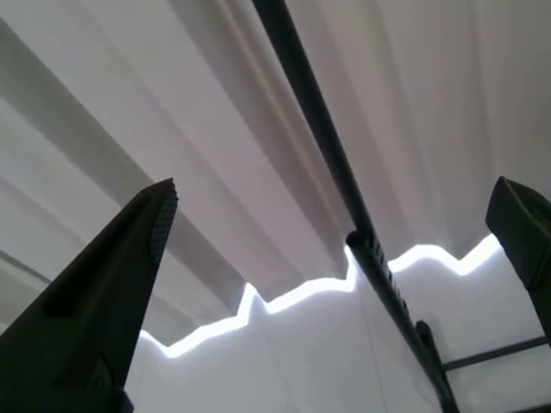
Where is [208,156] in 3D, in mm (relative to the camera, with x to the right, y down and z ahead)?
(-152, -113, 939)

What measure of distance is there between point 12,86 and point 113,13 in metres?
0.251

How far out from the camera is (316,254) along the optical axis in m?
1.199

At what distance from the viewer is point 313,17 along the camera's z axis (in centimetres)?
73.6

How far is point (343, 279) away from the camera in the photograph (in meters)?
1.263

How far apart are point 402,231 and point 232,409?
2.302 ft

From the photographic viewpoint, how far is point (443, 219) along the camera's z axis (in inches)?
44.64

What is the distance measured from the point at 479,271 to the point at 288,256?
54.2cm

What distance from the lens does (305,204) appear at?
1082 millimetres

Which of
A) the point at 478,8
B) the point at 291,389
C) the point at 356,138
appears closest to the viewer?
the point at 478,8

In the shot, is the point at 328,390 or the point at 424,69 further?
the point at 328,390

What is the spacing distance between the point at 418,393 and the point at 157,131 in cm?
87.9

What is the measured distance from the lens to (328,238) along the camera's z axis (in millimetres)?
1181

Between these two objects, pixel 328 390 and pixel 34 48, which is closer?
pixel 34 48

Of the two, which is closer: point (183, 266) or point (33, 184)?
point (33, 184)

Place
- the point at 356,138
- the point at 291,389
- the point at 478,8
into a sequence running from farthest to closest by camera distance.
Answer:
the point at 291,389 → the point at 356,138 → the point at 478,8

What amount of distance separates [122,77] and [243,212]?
0.437 meters

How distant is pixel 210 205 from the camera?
105.5 cm

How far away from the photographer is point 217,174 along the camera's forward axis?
0.983 metres

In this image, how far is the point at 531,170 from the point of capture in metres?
1.020

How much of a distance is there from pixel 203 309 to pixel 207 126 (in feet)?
2.249

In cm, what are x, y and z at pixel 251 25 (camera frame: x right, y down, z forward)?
(-4.5, -33.2, 75.9)

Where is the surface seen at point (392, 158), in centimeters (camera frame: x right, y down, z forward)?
(27.7, -11.4, 98.0)
